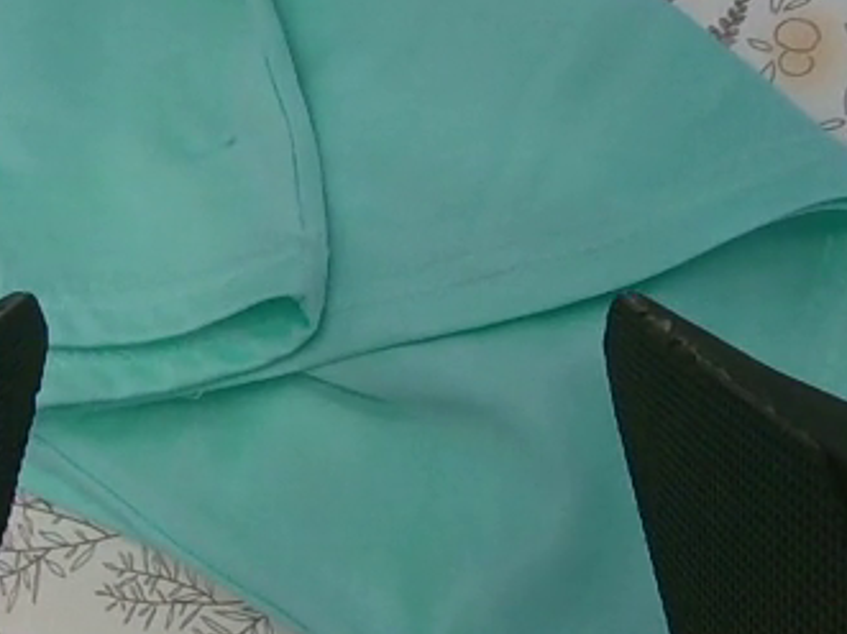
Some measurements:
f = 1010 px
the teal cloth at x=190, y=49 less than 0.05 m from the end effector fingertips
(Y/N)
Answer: N
